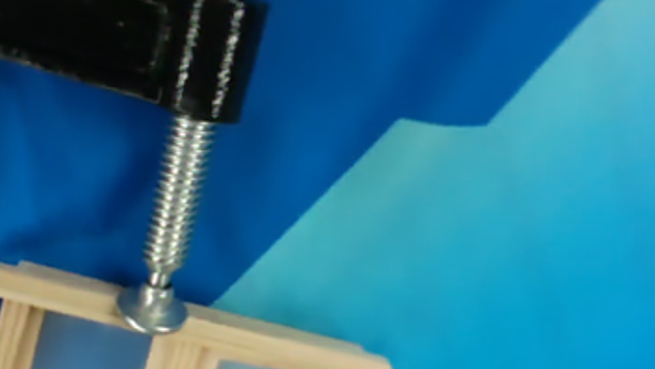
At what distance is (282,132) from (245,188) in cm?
2.3

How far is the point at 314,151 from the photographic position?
0.285m

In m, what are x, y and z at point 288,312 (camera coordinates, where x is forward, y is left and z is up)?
(0.302, 0.014, -0.046)

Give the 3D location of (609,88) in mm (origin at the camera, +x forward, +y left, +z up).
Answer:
(292, -93, 32)

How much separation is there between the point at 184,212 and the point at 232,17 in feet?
0.205

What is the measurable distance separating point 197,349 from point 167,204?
59 millimetres

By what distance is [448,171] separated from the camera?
0.294 metres

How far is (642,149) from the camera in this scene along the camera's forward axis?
300mm

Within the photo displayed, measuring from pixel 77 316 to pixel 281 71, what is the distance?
0.347 feet

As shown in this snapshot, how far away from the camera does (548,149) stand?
0.296 metres

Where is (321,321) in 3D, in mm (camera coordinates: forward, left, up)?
(305, 2, -50)

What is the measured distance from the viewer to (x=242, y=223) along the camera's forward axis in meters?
0.290

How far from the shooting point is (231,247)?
29.2 cm

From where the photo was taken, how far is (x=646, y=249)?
31.3 cm

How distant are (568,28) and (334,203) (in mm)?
94

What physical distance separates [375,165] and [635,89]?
0.089 metres

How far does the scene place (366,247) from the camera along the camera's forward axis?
0.298 m

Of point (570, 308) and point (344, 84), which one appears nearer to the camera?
point (344, 84)

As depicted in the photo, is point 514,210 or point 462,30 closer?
point 462,30

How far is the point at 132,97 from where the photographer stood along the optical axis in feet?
0.819
